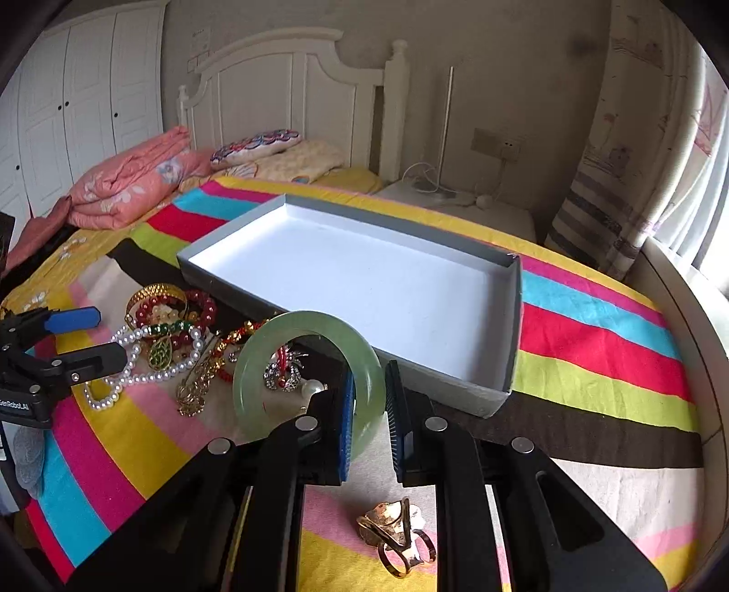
Prompt: How far into the scene is the point at x=588, y=219, counting from the camera, in cm?
Response: 51.8 cm

Prompt: am i right that the point at x=428, y=518 is further from camera than the point at x=245, y=314
(yes/no)
Response: no

Prompt: how far away is the point at x=562, y=381 from the camera in this shot
Give it in cm.
Response: 17.6 cm

Prompt: Can you tell me whether the point at x=474, y=370 or the point at x=195, y=407 is closer to the camera?
Response: the point at x=195, y=407

Prompt: Tell me how far into the scene the point at x=522, y=433 sits, measured from the camera. Give it in cm.
Response: 14.7 cm

Prompt: Measure the straight-line distance from the point at x=522, y=433 to the point at x=588, y=219. Give it in cm.
Response: 65.5 cm

